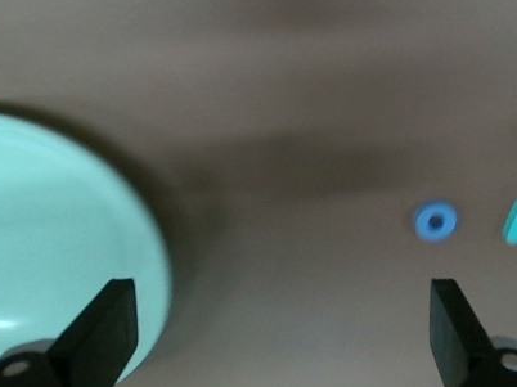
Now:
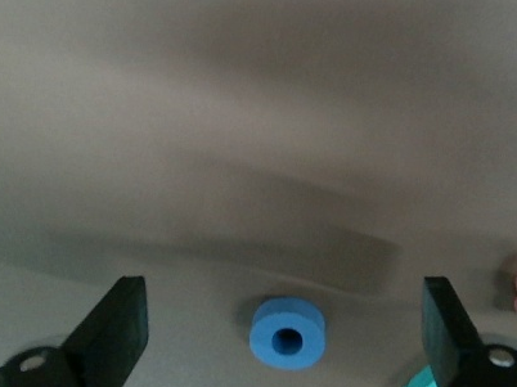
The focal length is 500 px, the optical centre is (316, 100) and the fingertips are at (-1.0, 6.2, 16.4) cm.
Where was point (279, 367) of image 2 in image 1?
[433, 239]
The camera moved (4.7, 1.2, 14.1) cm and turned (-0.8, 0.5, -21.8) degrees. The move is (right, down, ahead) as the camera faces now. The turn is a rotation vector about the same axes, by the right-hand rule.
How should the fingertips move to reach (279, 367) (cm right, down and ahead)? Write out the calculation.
Match in image 1: (433, 239)
Lens distortion: small
With the camera's turn undone = (433, 239) rotated by (0.8, -0.5, 21.8) degrees = (370, 264)
Parallax in y = 264 - 367 = -103 px
Pixels from centre = 264 - 100 = 164 px
Depth = (focal length * move down - pixels from centre * move ahead) / parallax = (500 * 1.2 - 164 * 14.1) / (-103) = (600 - 2312.4) / (-103) = -1712.4 / (-103) = 16.6 cm
Right of the camera = (x - centre x) * depth / focal length = (279 - 316) * 16.6 / 500 = -1.2 cm
Down from the camera = (y - centre y) * depth / focal length = (367 - 100) * 16.6 / 500 = 8.9 cm
From the fingertips = (right, down, depth) - fingertips = (-1.2, 8.9, 16.6) - (-1.0, 6.2, 16.4) = (-0.2, 2.7, 0.2) cm
Between the fingers? no
